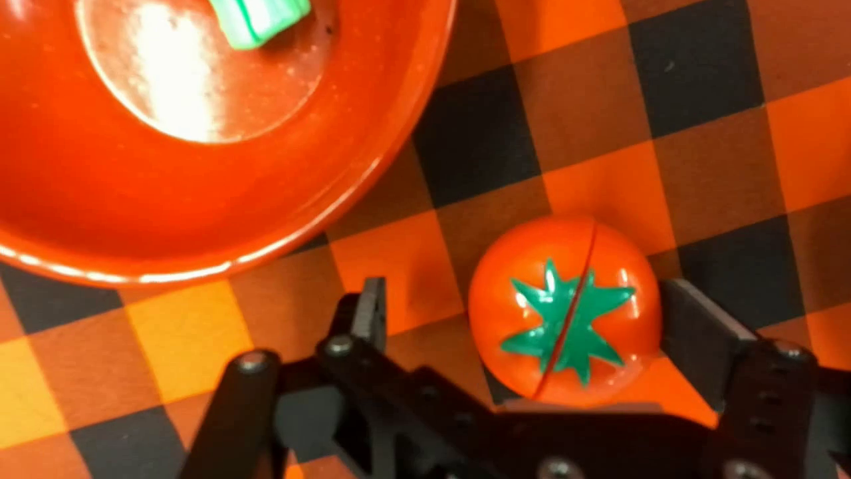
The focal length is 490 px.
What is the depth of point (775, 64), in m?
0.173
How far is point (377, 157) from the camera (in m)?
0.122
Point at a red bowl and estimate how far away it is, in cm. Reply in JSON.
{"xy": [193, 148], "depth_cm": 17.1}
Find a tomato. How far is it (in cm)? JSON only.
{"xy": [566, 310], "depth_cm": 14.8}
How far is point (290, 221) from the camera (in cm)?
12.5
